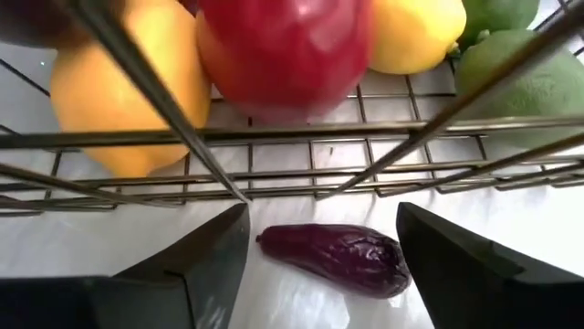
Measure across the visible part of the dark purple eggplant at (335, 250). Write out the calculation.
Physical size: about 2.3 cm
Endpoints: (327, 280), (343, 224)
Apparent size = sqrt((343 - 327)^2 + (280 - 224)^2) = 58 px
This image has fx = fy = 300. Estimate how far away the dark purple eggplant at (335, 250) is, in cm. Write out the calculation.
Distance from the camera = focal length * physical size / apparent size = 300 * 2.3 / 58 = 11.9 cm
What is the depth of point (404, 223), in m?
0.099
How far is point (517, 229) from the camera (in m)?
0.142
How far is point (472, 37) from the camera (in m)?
0.146
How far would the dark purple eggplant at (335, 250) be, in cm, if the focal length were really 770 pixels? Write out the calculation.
Distance from the camera = focal length * physical size / apparent size = 770 * 2.3 / 58 = 30.5 cm
